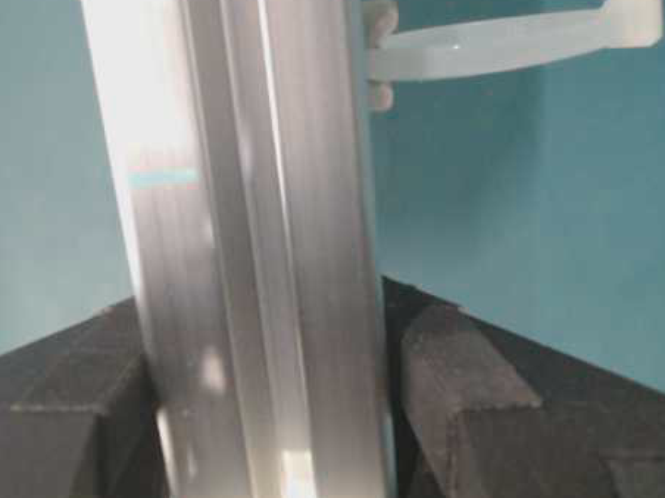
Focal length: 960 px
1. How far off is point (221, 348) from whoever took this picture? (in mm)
111 millimetres
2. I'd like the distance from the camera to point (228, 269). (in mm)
109 millimetres
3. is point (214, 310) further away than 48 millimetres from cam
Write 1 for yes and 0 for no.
1
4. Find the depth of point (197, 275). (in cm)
10.9 centimetres
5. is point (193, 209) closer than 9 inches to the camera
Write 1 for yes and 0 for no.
1
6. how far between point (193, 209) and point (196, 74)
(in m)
0.015 metres
